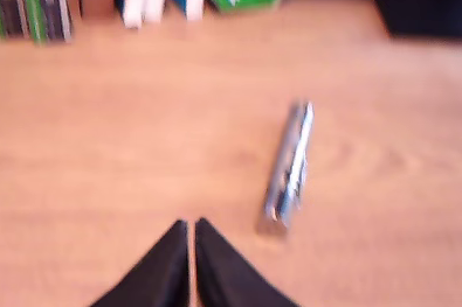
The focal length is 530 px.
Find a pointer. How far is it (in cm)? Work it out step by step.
Position in the image: (288, 167)
Endpoints: (273, 164), (306, 171)
Size in the image = sqrt((306 - 273)**2 + (171 - 164)**2) = 34 px
Actual size ~ 1.9 cm
Distance from the camera = focal length * actual size / size in the image = 530 * 1.9 / 34 = 29.6 cm
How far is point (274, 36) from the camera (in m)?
0.460
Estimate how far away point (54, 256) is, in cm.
26.4
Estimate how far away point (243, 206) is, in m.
0.295
